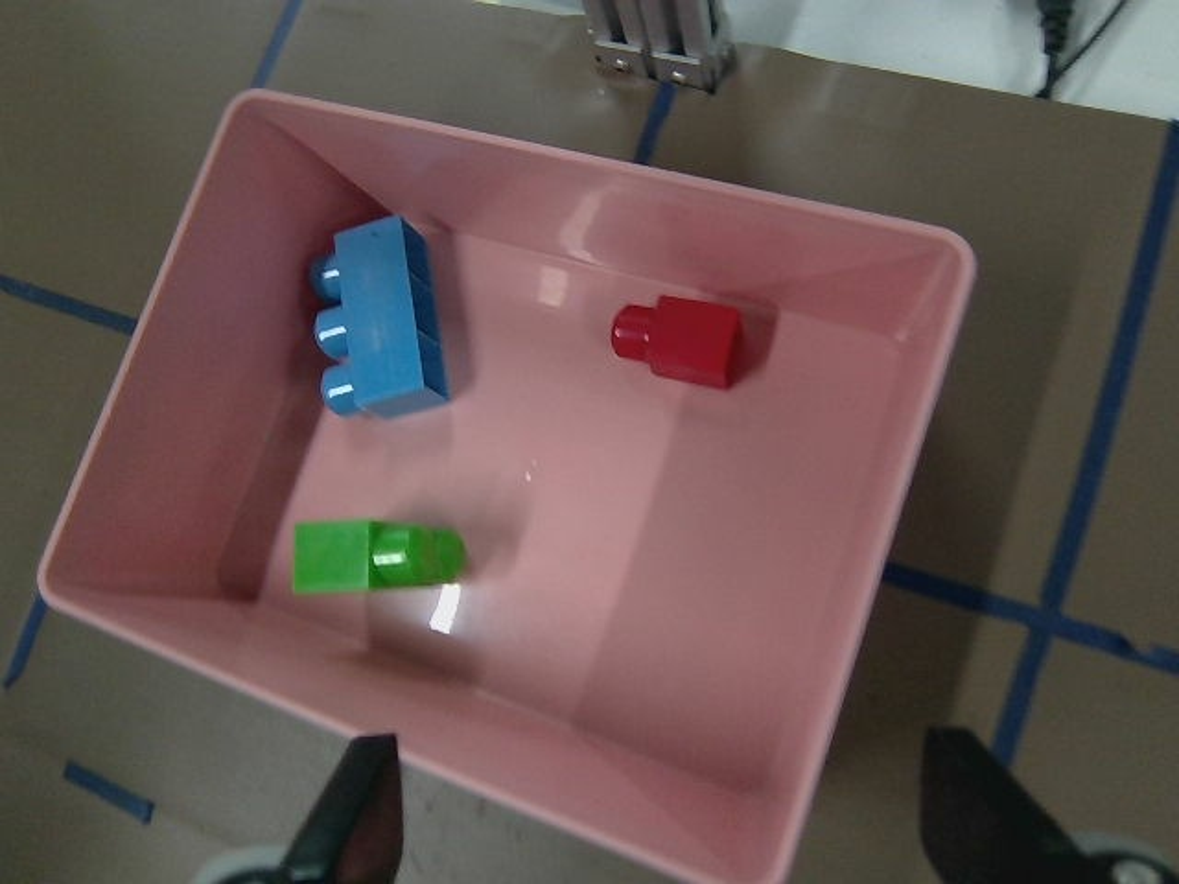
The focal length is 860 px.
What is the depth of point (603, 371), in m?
0.43
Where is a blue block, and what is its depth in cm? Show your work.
Position in the image: (382, 323)
Edge pixels: (360, 227), (388, 415)
Apparent size = sqrt((388 - 360)**2 + (415 - 227)**2) = 190 px
Actual size ~ 9.7 cm
Depth = focal length * actual size / apparent size = 860 * 9.7 / 190 = 43.9 cm
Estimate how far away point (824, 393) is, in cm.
40.4
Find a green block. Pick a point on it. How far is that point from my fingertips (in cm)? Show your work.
Where the fingertips would meet: pixel (656, 750), depth ~ 16.0 cm
Green block: pixel (341, 557), depth ~ 38.6 cm
Ahead = object depth - fingertip depth = 38.6 - 16.0 = 22.6 cm
Right of the fingertips ~ -12.5 cm
Down from the fingertips ~ -0.6 cm
Total distance = sqrt(ahead**2 + right**2 + down**2) = sqrt(22.6**2 + (-12.5)**2 + (-0.6)**2) = 25.8 cm
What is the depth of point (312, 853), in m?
0.11
